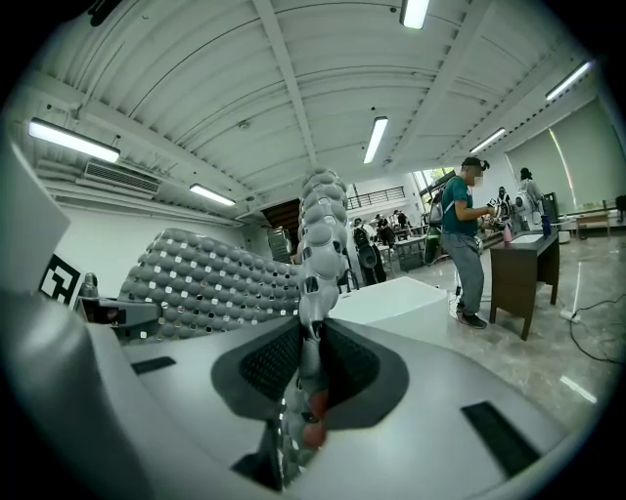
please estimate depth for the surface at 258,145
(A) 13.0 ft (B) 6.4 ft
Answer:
(B)
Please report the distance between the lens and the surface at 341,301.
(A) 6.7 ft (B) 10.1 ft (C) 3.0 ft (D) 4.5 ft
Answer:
(D)
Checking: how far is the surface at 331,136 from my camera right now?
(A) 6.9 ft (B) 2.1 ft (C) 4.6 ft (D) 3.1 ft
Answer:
(A)
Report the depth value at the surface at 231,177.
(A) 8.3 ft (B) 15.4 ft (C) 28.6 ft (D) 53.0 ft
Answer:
(A)
